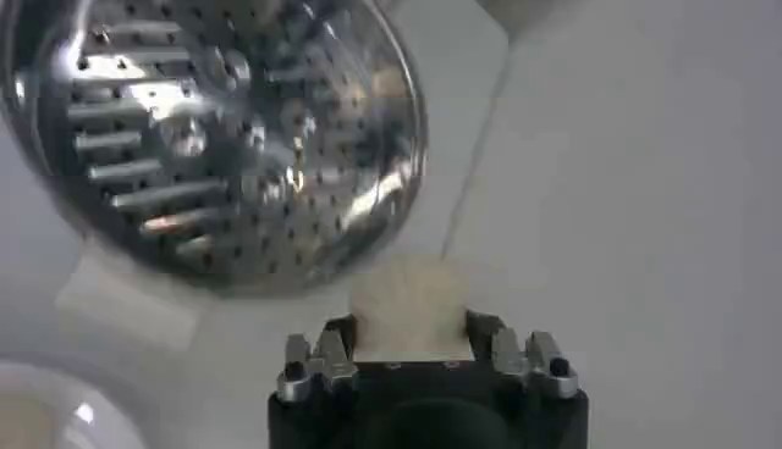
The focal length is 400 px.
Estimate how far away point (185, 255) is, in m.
0.318
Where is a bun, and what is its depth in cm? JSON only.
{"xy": [408, 312], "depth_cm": 19.3}
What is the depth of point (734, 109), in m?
0.378
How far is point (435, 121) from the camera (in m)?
0.672
